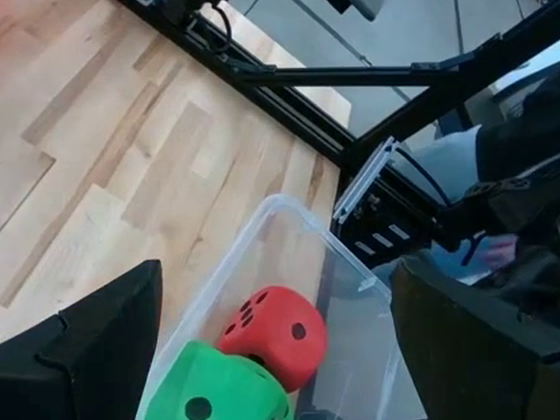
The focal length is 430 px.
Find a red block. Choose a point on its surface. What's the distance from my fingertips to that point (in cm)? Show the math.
Where the fingertips would meet: at (275, 275), depth ≈ 11.0 cm
Red block: at (275, 334), depth ≈ 41.2 cm
Ahead = object depth - fingertip depth = 41.2 - 11.0 = 30.2 cm
Right of the fingertips ≈ 2.8 cm
Down from the fingertips ≈ 10.8 cm
Distance = sqrt(ahead^2 + right^2 + down^2) = sqrt(30.2^2 + 2.8^2 + 10.8^2) = 32.2 cm
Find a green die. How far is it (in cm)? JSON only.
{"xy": [222, 398], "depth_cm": 29.2}
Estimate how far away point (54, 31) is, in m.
0.525
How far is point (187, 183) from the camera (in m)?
0.536
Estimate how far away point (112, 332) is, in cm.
7.4
